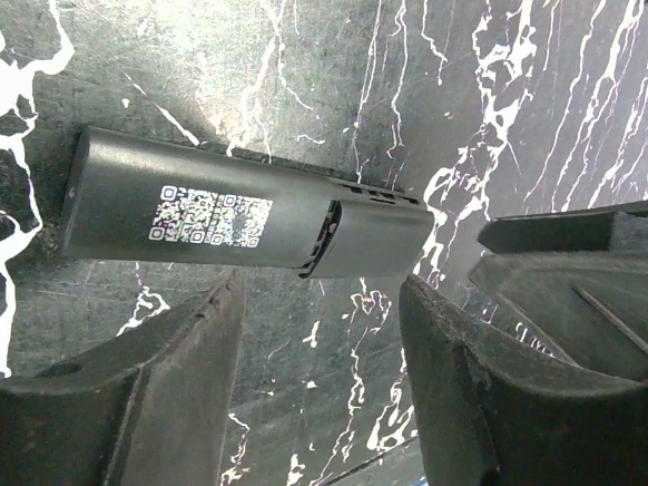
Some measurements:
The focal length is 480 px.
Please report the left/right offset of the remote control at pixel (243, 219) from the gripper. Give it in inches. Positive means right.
-1.0
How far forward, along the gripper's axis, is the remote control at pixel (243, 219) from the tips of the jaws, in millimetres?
25
